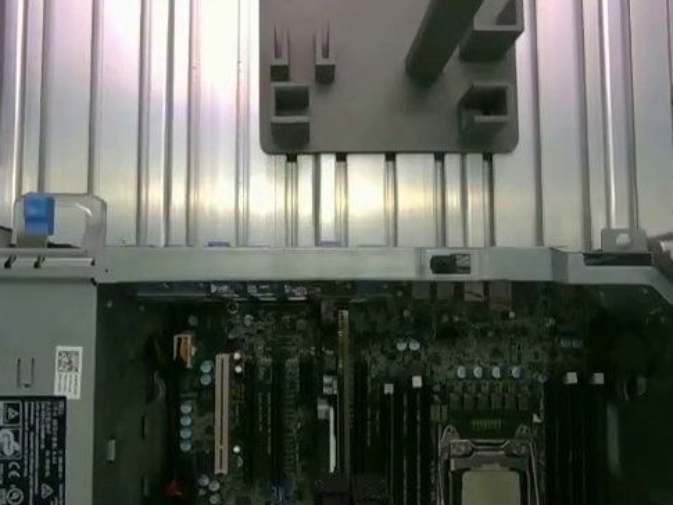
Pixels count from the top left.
what is distance between the ram at (343,391) and pixel (222,305)
Measure in centimeters.
=> 11cm
How much distance separates the camera from the ram at (343,391), in centimeters?
=> 40cm
what depth is pixel (375,222) at
Measure in centimeters.
=> 44cm
Given pixel (56,294) and pixel (272,125), return the one farther from the camera.
=> Pixel (272,125)
Pixel (222,305) is how far from the camera, in centimeters?
=> 41cm
So how far away from us is pixel (35,504) in this picture, in centimeters?
=> 25cm
